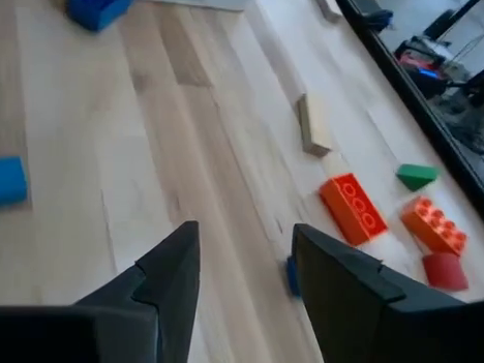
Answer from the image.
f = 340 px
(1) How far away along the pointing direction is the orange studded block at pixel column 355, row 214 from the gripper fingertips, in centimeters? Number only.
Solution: 17.0
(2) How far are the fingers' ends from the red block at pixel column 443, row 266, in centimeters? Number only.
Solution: 30.2
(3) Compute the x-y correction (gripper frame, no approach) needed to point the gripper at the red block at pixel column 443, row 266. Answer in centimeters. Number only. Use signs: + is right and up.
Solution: [20.5, -13.6]
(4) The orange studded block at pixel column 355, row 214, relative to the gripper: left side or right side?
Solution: right
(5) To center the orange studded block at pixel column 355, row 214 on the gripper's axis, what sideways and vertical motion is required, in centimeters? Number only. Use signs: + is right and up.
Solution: [11.0, -7.8]
